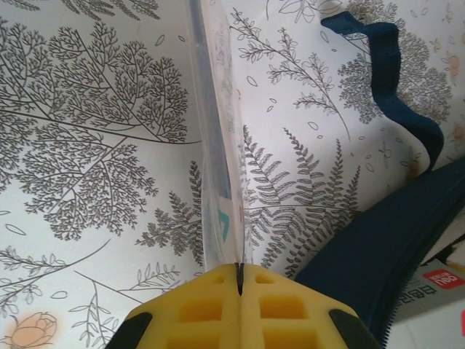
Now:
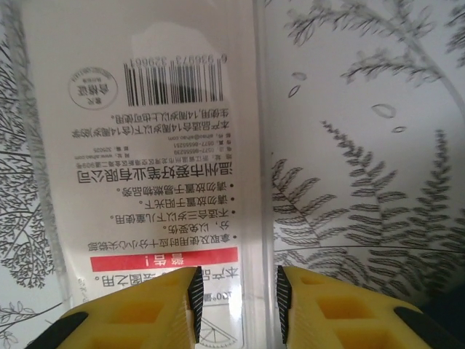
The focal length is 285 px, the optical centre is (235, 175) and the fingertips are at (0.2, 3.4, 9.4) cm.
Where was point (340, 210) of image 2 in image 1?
[291, 182]
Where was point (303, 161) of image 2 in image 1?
[273, 150]
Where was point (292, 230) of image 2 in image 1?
[265, 194]
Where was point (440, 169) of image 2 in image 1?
[338, 161]
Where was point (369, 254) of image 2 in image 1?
[306, 211]
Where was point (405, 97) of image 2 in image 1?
[322, 120]
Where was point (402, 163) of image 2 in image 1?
[321, 156]
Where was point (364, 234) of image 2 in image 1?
[304, 198]
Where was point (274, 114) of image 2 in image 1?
[259, 120]
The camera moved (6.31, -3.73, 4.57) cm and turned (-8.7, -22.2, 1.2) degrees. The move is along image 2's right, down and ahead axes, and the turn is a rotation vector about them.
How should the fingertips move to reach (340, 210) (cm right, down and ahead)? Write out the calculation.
Same point in image 1: (291, 182)
Lens distortion: small
Corrected for the turn = (291, 182) rotated by (8.7, 22.2, -1.2) degrees = (423, 133)
Shift in x = 423 - 340 = 83 px
Pixels from centre = 423 - 235 = 188 px
Depth = (focal length · move right - pixels from centre · move ahead) / shift = (285 · 6.31 - 188 · 4.57) / 83 = (1798.35 - 859.16) / 83 = 939.19 / 83 = 11.3 cm
Right of the camera = (x - centre x) · depth / focal length = (340 - 235) · 11.3 / 285 = 4.2 cm
Down from the camera = (y - centre y) · depth / focal length = (210 - 175) · 11.3 / 285 = 1.4 cm
From the fingertips = (right, down, depth) - fingertips = (4.2, 1.4, 11.3) - (0.2, 3.4, 9.4) = (4.0, -2.0, 1.9) cm
If I closed now, would that point be between the fingertips? no
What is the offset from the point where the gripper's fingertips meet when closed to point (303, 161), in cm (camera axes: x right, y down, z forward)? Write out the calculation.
Same point in image 1: (273, 150)
Lens distortion: small
Corrected for the turn = (273, 150) rotated by (8.7, 22.2, -1.2) degrees = (400, 96)
Shift in x = 400 - 303 = 97 px
Pixels from centre = 400 - 235 = 165 px
Depth = (focal length · move right - pixels from centre · move ahead) / shift = (285 · 6.31 - 165 · 4.57) / 97 = (1798.35 - 754.05) / 97 = 1044.3 / 97 = 10.8 cm
Right of the camera = (x - centre x) · depth / focal length = (303 - 235) · 10.8 / 285 = 2.6 cm
Down from the camera = (y - centre y) · depth / focal length = (161 - 175) · 10.8 / 285 = -0.5 cm
From the fingertips = (right, down, depth) - fingertips = (2.6, -0.5, 10.8) - (0.2, 3.4, 9.4) = (2.4, -3.9, 1.4) cm
If I closed now, would that point be between the fingertips? no
